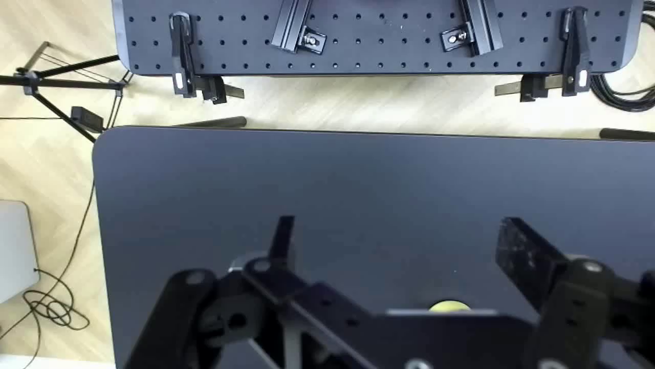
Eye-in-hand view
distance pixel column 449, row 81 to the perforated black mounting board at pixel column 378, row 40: 77.4 centimetres
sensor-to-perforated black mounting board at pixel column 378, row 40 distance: 48.8 centimetres
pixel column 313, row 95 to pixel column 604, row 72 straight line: 85.7 centimetres
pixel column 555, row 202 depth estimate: 56.7 centimetres
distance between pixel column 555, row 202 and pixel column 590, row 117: 82.6 centimetres
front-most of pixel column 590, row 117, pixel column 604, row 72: pixel column 604, row 72
